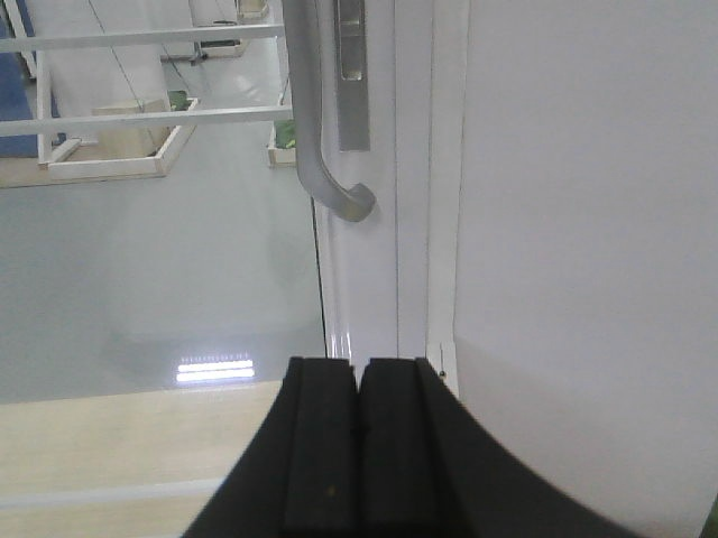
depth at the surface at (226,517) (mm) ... 72
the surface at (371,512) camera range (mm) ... 75
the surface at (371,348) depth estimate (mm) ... 592
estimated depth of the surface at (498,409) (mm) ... 669
